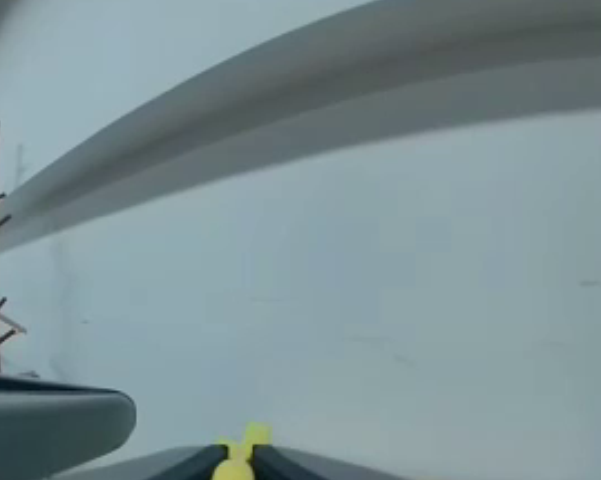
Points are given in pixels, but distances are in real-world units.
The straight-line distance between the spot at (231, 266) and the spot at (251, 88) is 15 inches.
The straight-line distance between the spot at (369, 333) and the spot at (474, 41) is 21 inches.
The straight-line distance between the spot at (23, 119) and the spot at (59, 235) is 19 inches.
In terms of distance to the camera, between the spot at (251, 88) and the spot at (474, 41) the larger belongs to the spot at (251, 88).
